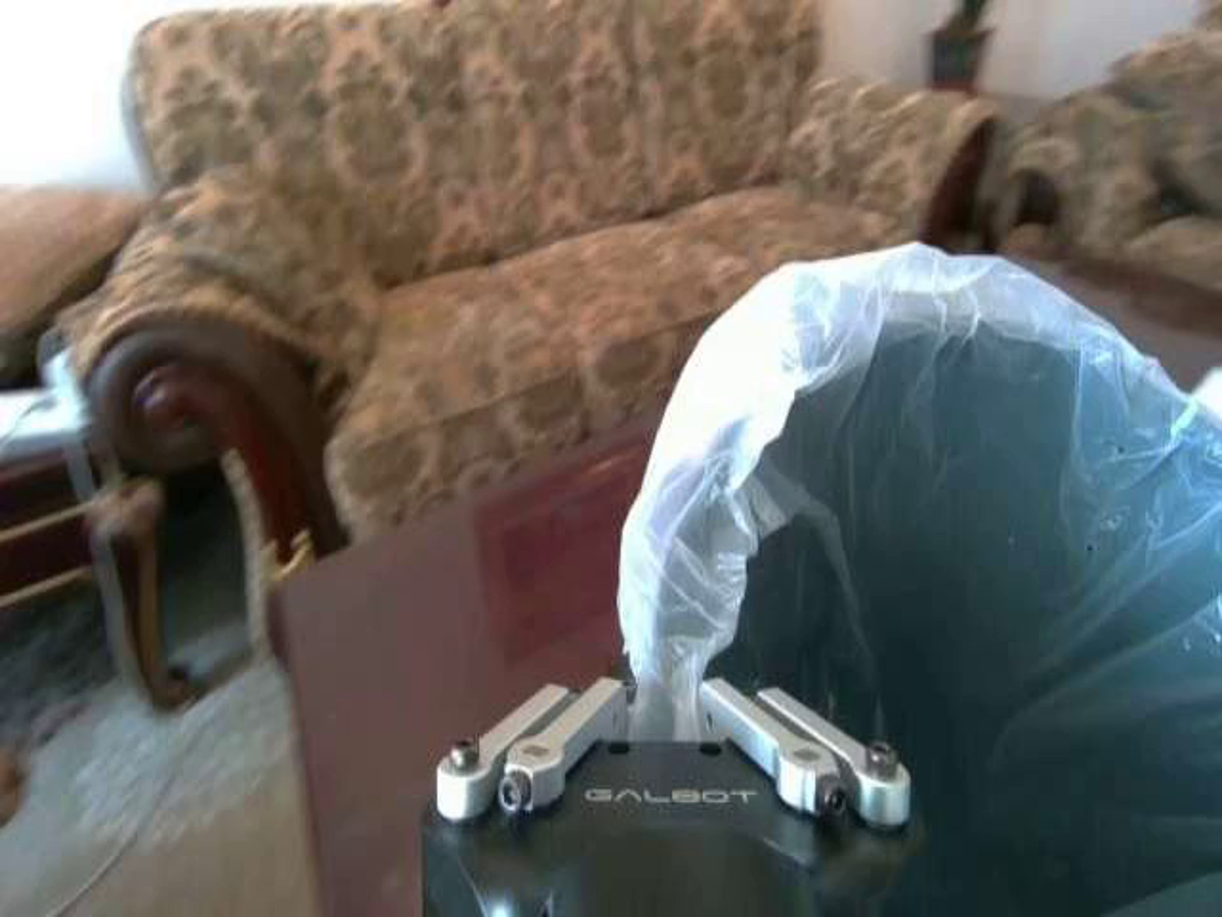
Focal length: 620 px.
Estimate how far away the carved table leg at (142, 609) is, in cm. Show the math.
True size ≈ 40.8 cm
Endpoints: (120, 487), (161, 707)
Size in the image = sqrt((161 - 120)^2 + (707 - 487)^2) = 224 px
Distance = focal length * true size / size in the image = 620 * 40.8 / 224 = 112.9 cm
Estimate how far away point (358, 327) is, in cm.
134.7
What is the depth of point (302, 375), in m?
1.22
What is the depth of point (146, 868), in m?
1.11
